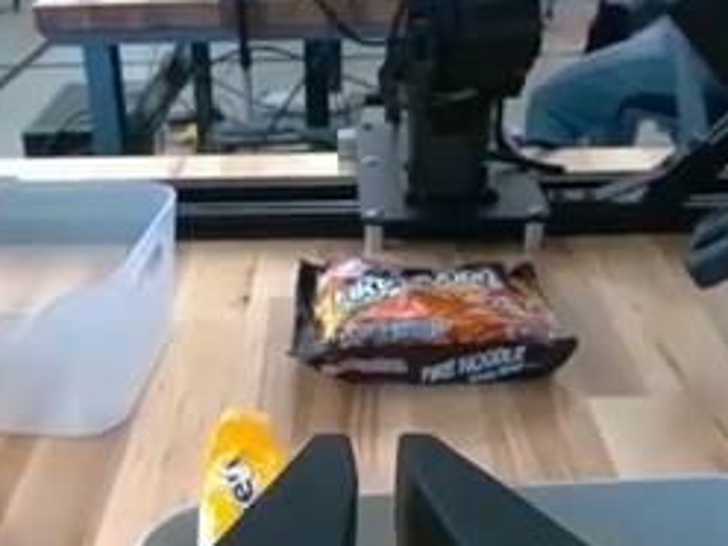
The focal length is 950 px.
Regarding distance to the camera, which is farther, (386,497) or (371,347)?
(371,347)

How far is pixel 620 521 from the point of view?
11.35 inches

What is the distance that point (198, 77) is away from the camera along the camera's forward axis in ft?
9.191

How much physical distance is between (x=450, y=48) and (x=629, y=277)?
0.593 ft

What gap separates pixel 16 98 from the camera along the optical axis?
175.84 inches

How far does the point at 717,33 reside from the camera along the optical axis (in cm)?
44.0

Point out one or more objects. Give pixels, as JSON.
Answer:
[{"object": "yellow packet", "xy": [242, 471]}]

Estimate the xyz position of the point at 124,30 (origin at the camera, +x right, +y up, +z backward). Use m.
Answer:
(-0.428, 0.430, -1.686)

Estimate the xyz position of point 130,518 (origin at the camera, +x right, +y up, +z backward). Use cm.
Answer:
(-10.0, -10.4, -39.5)

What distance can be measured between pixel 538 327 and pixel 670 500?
20.8 centimetres

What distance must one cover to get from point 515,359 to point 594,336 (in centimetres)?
7.5

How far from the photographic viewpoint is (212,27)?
5.551 feet

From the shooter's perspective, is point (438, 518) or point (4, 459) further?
point (4, 459)

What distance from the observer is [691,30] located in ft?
1.468

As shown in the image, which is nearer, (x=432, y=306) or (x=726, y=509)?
(x=726, y=509)

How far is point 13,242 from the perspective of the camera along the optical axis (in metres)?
0.635

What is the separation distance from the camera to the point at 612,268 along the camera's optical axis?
622 millimetres
